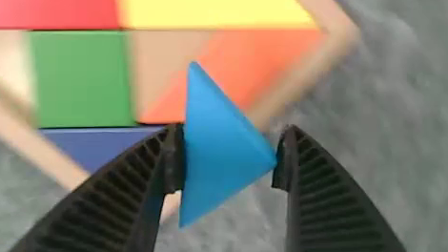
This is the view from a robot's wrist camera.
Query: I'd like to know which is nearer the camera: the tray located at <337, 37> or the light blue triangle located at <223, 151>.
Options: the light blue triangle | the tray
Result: the light blue triangle
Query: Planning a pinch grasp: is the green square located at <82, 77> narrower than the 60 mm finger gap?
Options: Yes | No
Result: Yes
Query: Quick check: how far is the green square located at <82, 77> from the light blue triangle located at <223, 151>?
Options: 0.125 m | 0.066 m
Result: 0.066 m
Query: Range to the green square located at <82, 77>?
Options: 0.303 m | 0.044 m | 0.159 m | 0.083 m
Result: 0.159 m
